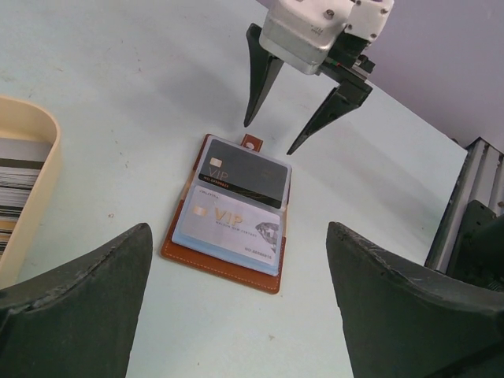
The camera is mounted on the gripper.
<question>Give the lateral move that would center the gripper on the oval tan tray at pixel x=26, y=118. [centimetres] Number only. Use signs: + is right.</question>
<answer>-17.5</answer>
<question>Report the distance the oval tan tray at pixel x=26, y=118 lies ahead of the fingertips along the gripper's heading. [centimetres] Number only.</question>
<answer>13.9</answer>
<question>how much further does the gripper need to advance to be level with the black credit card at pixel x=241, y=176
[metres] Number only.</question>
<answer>0.144</answer>
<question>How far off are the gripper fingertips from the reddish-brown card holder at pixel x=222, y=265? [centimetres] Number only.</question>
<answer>13.9</answer>
